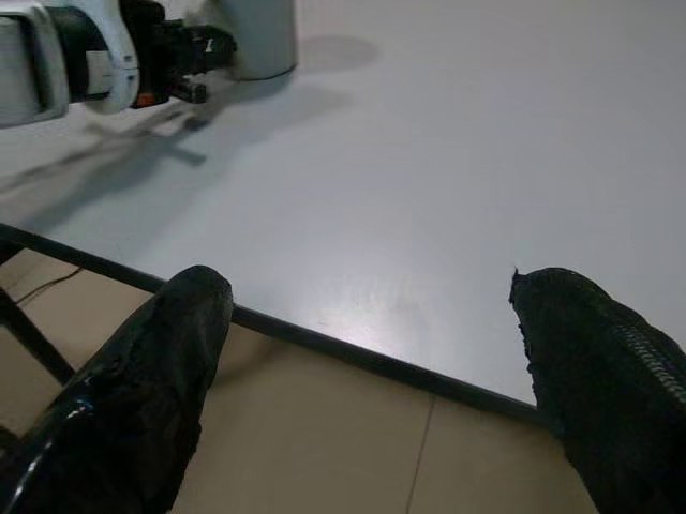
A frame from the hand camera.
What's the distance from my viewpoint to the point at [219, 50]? It's about 0.333 m away.
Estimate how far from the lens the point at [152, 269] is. Somewhere near 0.249 m.
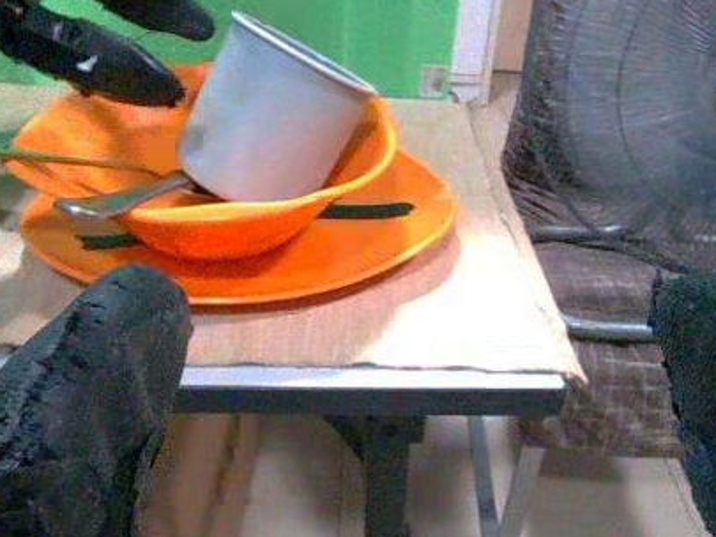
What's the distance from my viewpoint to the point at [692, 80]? It's about 0.662 m away.
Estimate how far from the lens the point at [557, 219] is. Somewhere near 0.948 m.
